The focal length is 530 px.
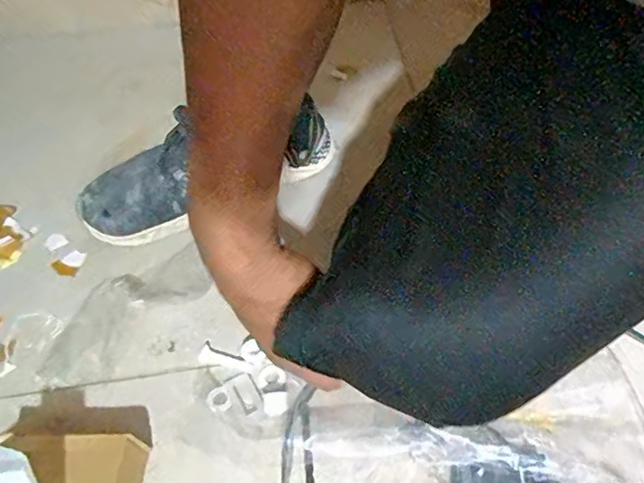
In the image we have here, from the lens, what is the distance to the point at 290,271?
1.130 ft

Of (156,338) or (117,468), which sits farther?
(156,338)

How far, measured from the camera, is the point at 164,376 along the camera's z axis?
1.626 feet

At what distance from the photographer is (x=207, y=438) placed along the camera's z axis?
0.453 metres

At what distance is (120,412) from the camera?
479 millimetres

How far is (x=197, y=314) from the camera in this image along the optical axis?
531mm

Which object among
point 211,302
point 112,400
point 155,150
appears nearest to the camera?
point 112,400

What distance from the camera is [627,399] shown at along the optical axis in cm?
42.8

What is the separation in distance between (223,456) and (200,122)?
0.917ft

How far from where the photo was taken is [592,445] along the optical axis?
408 mm

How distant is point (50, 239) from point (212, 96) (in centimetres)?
39.2

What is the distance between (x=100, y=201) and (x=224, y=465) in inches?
12.14

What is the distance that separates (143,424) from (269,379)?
0.115m

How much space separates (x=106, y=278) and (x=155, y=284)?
0.176 feet

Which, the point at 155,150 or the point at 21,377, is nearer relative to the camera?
the point at 21,377

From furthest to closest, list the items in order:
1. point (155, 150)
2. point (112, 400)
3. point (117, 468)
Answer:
point (155, 150) → point (112, 400) → point (117, 468)

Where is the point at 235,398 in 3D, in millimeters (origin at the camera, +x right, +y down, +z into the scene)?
(-76, 139, 472)

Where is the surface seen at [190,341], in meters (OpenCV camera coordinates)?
(-0.125, 0.096, 0.513)

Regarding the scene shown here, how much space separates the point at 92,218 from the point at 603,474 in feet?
1.755

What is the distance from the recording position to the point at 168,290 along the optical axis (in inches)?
21.93

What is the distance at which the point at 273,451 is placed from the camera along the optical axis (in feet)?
1.434

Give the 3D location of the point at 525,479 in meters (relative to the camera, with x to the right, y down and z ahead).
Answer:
(0.156, 0.182, 0.387)

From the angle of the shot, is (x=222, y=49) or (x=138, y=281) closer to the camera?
(x=222, y=49)
